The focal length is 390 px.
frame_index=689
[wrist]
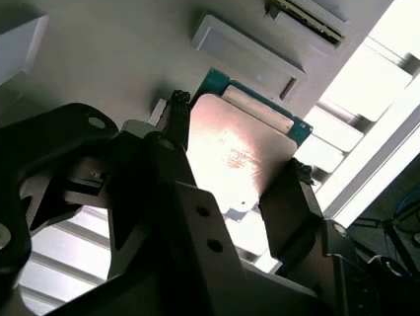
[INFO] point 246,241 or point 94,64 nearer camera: Point 94,64
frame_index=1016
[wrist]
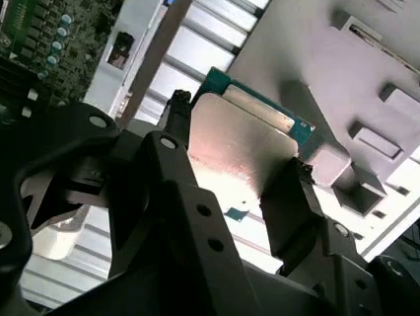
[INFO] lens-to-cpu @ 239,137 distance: 14.4 centimeters
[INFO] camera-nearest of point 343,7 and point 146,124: Point 146,124
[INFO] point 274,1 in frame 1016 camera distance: 35.4 centimeters
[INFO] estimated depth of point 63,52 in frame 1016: 36.3 centimeters
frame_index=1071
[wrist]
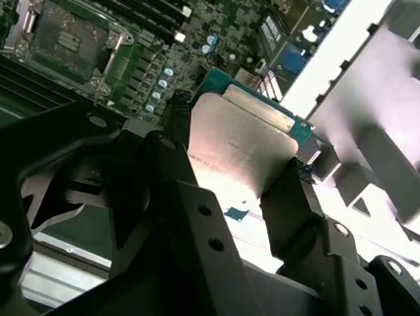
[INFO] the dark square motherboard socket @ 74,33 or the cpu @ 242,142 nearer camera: The cpu
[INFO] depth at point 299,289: 8.7 centimeters
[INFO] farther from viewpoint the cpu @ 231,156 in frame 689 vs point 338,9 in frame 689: Point 338,9 in frame 689
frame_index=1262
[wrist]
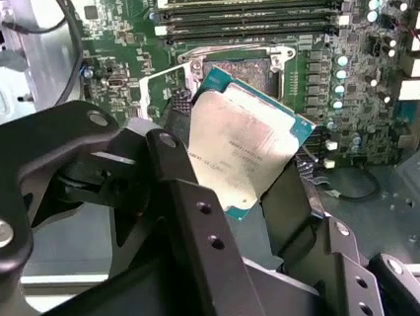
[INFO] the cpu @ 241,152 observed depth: 14.7 centimeters
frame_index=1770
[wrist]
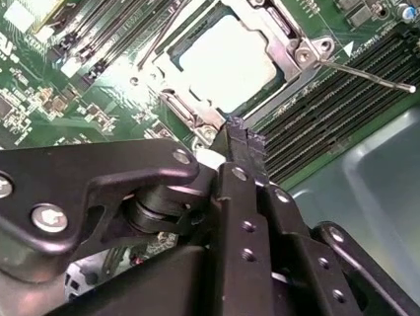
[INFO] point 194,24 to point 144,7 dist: 2.8 centimeters
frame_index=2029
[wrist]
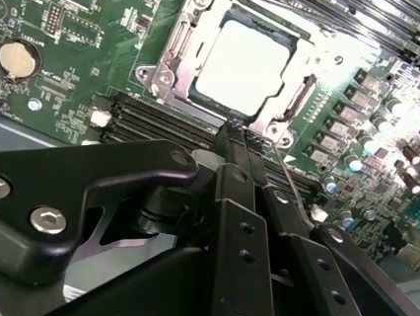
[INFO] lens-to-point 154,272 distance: 7.6 centimeters
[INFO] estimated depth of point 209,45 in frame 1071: 35.5 centimeters
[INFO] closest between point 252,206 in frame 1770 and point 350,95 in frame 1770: Point 252,206 in frame 1770
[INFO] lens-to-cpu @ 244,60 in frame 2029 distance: 21.2 centimeters
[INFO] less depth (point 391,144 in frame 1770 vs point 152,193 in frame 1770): Point 152,193 in frame 1770
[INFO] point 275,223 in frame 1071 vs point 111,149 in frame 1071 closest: Point 111,149 in frame 1071
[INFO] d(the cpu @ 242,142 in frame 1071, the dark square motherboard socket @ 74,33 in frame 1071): 26.7 centimeters
